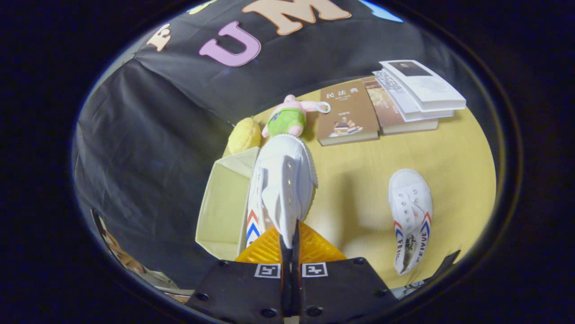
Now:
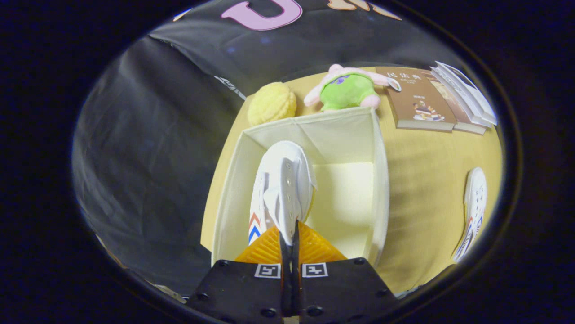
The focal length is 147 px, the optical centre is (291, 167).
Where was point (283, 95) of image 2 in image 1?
[247, 131]
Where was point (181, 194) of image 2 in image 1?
[187, 205]
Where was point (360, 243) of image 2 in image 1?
hidden
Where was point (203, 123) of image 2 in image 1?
[202, 150]
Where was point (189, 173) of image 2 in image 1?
[194, 189]
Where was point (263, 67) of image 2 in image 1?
[243, 101]
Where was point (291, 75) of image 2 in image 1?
[265, 106]
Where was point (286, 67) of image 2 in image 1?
[260, 99]
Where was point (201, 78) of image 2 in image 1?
[197, 113]
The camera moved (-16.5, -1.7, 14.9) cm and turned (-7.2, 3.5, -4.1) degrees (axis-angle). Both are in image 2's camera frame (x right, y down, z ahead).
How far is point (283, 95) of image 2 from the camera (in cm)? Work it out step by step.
Match in image 1: (247, 131)
Lens distortion: too large to triangulate
Estimated depth: about 36.2 cm
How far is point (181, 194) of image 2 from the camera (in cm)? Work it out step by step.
Match in image 1: (187, 205)
Lens distortion: too large to triangulate
Estimated depth: about 50.2 cm
